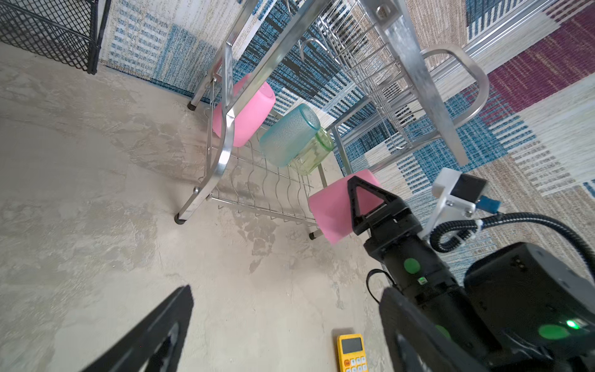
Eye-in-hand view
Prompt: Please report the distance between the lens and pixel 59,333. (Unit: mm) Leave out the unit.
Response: 189

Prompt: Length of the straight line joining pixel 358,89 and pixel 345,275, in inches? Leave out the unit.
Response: 20.3

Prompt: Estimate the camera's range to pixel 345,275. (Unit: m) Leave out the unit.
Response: 0.536

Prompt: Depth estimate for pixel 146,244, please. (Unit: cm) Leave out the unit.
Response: 26.7

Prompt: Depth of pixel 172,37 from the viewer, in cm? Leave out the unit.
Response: 35.9

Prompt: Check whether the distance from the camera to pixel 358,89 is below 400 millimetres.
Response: Nope

